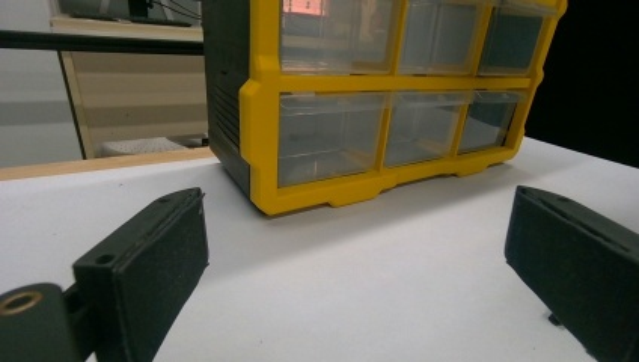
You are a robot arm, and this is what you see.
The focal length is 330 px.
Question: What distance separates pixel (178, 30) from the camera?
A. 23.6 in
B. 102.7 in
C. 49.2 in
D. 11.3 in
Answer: C

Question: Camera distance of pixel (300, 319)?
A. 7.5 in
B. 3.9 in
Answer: A

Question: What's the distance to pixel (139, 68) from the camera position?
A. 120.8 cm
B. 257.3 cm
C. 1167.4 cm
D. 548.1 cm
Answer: A

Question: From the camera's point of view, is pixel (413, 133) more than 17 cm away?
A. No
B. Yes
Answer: B

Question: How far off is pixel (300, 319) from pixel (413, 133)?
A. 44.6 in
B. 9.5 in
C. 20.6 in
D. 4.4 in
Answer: B

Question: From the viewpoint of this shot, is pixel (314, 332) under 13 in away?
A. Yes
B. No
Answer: A

